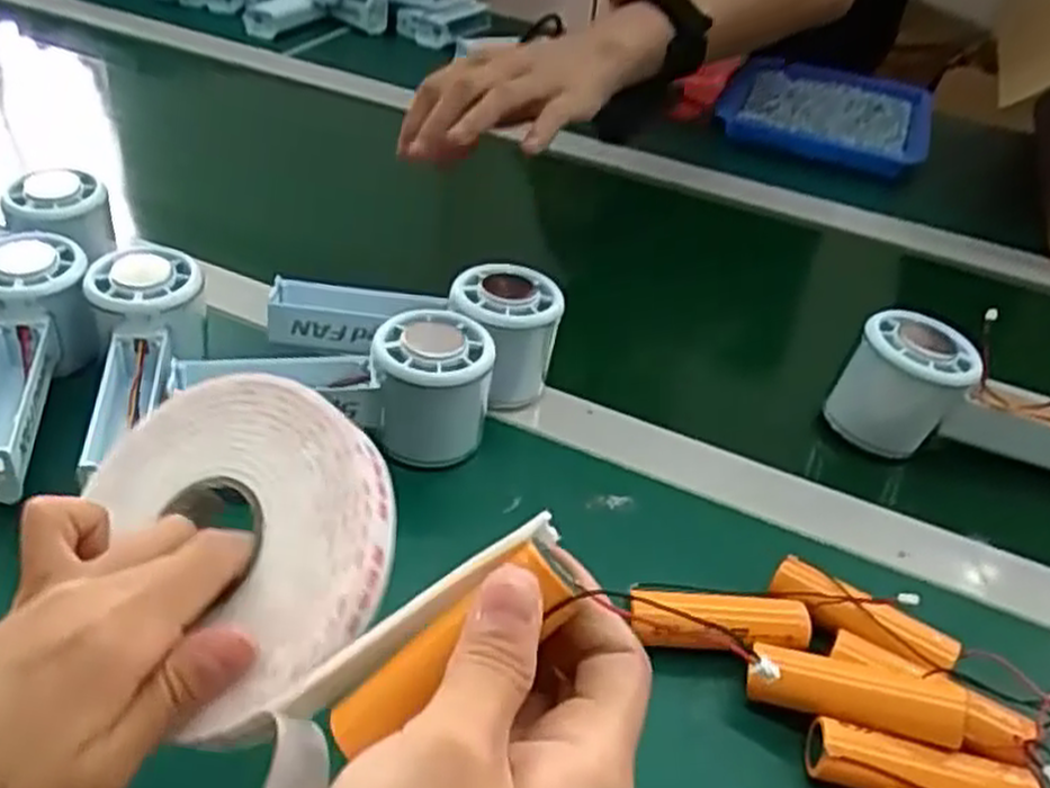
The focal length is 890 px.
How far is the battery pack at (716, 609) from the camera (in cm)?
36.2
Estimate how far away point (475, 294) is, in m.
0.45
